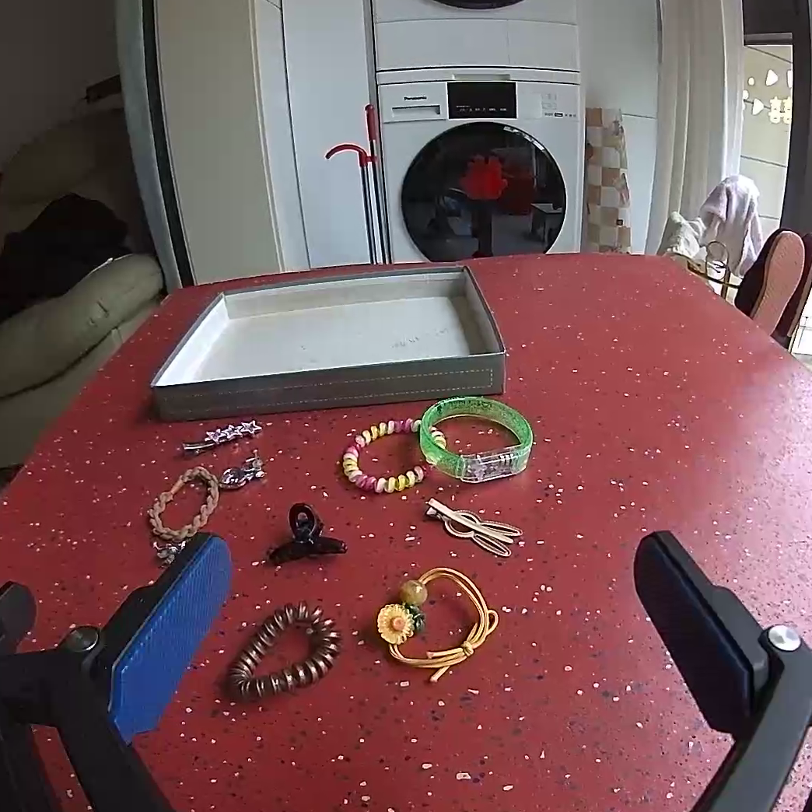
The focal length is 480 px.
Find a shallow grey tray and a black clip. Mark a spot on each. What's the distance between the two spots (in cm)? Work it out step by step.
Shallow grey tray: pixel (402, 334), depth ≈ 45.9 cm
Black clip: pixel (307, 541), depth ≈ 24.1 cm
Offset in the image plane ≈ 14.4 cm
Depth offset = 45.9 − 24.1 = 21.8 cm
Total distance = √(offset in the image plane² + depth offset²) = √(14.4² + 21.8²) = 26.1 cm
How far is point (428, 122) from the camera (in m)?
1.195
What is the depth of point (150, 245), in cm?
117.0
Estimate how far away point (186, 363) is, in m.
0.411
